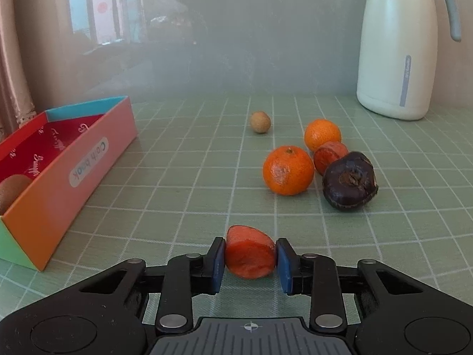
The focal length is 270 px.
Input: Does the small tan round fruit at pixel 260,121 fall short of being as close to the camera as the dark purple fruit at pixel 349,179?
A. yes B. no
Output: A
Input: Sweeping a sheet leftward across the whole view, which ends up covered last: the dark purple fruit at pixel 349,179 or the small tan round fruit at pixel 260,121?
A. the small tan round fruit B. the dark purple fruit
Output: A
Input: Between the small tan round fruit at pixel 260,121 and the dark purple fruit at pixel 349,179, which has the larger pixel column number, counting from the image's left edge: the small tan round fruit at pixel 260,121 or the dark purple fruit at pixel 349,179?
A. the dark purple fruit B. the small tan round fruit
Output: A
